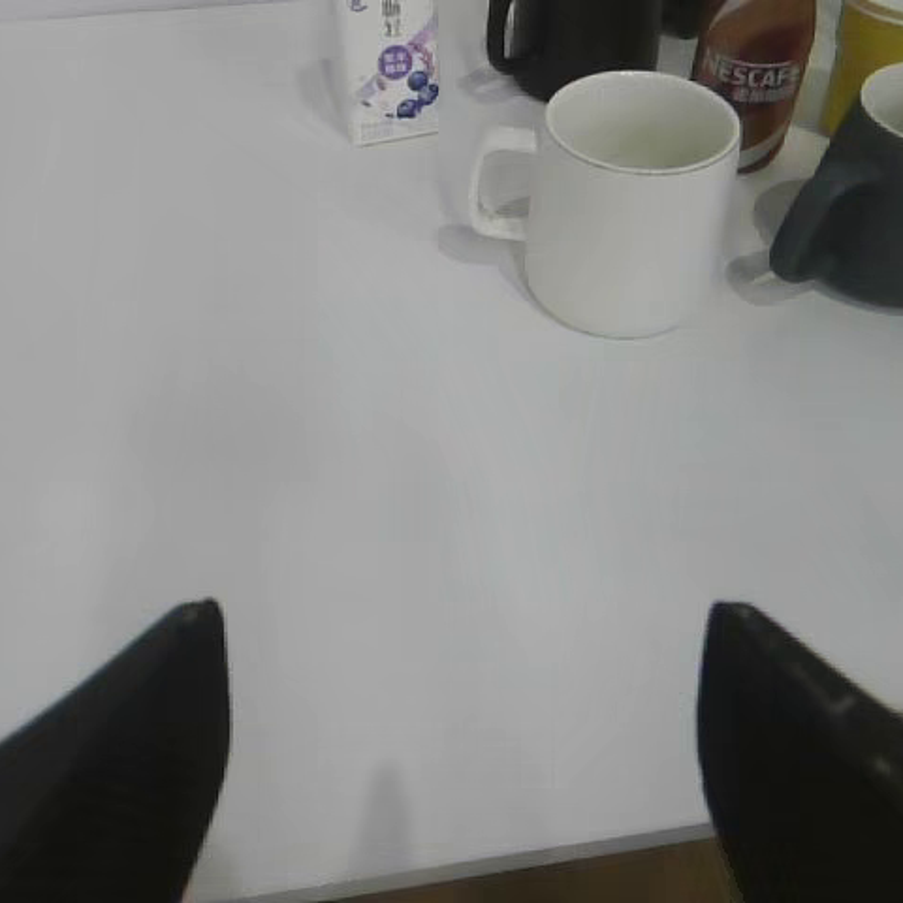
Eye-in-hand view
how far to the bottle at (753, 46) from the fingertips Looks like 43.2 cm.
